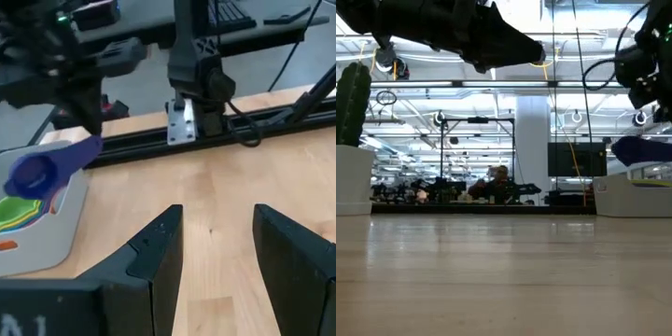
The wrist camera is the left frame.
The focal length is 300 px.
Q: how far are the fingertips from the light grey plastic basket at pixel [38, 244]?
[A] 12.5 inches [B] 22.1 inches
A
